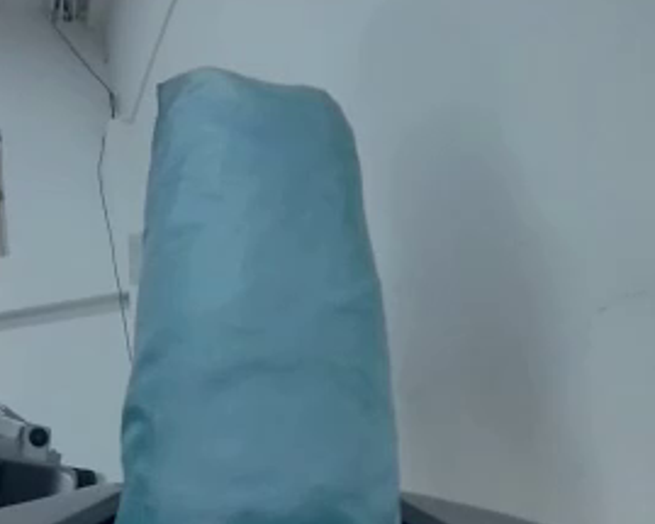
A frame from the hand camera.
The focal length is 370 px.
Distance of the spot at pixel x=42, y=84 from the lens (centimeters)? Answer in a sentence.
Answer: From where the picture was taken, the spot at pixel x=42, y=84 is about 125cm away.
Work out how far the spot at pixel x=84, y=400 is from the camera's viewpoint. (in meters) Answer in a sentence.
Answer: The distance from the camera to the spot at pixel x=84, y=400 is 0.98m.
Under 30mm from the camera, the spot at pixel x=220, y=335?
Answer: No
